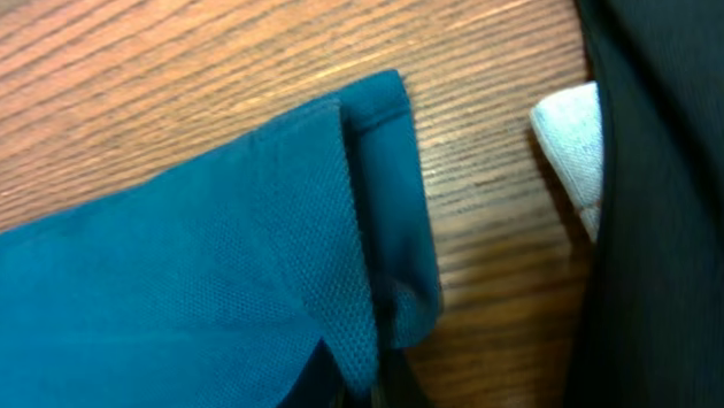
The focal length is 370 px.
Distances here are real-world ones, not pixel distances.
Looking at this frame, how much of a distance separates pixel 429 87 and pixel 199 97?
0.078m

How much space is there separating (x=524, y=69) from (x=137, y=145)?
0.128 metres

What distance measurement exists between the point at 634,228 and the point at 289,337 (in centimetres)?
8.6

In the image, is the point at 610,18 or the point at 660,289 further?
the point at 610,18

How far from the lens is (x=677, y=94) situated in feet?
0.243

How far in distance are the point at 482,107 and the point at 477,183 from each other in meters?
0.022

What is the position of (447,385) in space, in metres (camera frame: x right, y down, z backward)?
(0.022, 0.047, -0.096)

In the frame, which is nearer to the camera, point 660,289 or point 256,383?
point 660,289

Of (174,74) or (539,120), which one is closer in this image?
(539,120)

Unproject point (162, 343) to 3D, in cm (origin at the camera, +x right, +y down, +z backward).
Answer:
(-6.2, 4.3, -11.4)

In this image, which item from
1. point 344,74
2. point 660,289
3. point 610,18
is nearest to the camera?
point 660,289

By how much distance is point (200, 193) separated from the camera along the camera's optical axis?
4.42 inches

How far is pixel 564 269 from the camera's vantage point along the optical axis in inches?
3.72

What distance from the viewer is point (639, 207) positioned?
0.240ft

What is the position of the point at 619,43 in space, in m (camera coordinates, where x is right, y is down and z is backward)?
(0.059, -0.037, -0.085)

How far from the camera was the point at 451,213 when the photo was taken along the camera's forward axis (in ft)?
0.337

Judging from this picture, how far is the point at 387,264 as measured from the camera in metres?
0.099

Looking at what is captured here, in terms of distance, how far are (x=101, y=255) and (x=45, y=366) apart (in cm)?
4.3

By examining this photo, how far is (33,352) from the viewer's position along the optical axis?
0.125 metres

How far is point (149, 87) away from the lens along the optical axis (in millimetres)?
132

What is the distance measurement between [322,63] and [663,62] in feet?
0.287

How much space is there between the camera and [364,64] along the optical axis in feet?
0.379

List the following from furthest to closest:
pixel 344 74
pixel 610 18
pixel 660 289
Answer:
pixel 344 74 → pixel 610 18 → pixel 660 289
